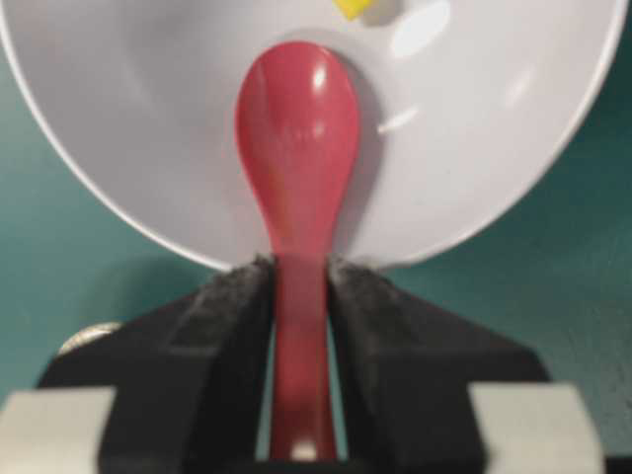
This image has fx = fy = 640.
### distance camera the point at 190,288
Measure in cm. Tell me briefly.
Approximately 24.5 cm.

### Depth check: is the point at 387,40 in front of the point at 177,283 from the camera's point of view?
yes

### What's the camera depth reading for the point at 115,277? Measure in cm. Tell me briefly.
Looks like 24.8 cm.

### I'd like to know the distance between the point at 115,277 and the point at 315,409. Measure in cm. Tell me briefly.
14.7 cm or so.

### camera to the point at 495,383 distance pls
Measure in cm. Tell me briefly.
7.8 cm from the camera.

